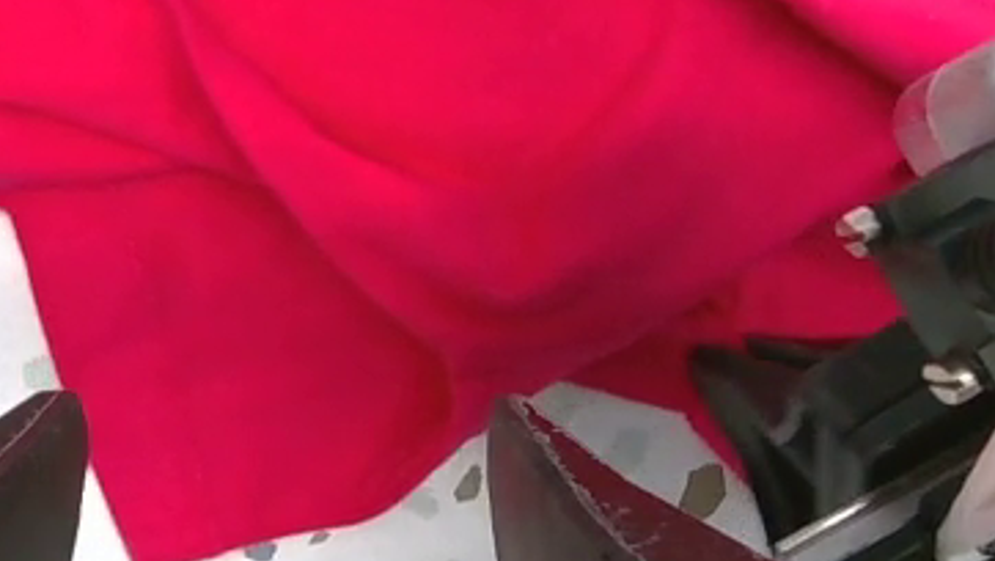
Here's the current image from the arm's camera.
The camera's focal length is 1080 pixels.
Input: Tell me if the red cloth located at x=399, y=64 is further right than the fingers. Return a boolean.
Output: true
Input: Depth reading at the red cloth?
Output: 25.4 cm
